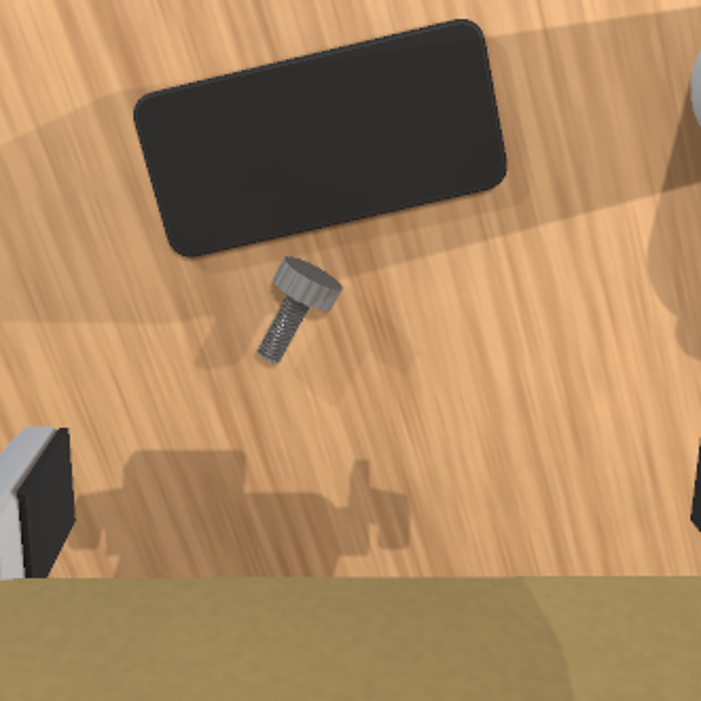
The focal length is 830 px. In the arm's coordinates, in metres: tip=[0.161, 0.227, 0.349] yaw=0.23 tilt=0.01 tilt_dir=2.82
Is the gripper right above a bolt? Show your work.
Bolt: at (301, 295)
Spot straight below the gripper: (342, 187)
Offset right in the image ≈ -0.017 m
Offset up in the image ≈ -0.041 m
Image right, in the arm's axes = (cos(yaw), sin(yaw)) = (cos(0.23), sin(0.23)) = (0.974, 0.228)
Image up, in the arm's axes = (-sin(yaw), cos(yaw)) = (-0.228, 0.974)
Move = offset right * image right + offset up * image up = -0.017 * (0.974, 0.228) + (-0.041) * (-0.228, 0.974) = (-0.007, -0.044) m
New position = tip + move = (0.161, 0.227) + (-0.007, -0.044) = (0.154, 0.183) m
Distance to move = sqrt((-0.007)^2 + (-0.044)^2) = 0.045 m
Lined up (within 0.02 m)? 0.045 >= 0.02, so no
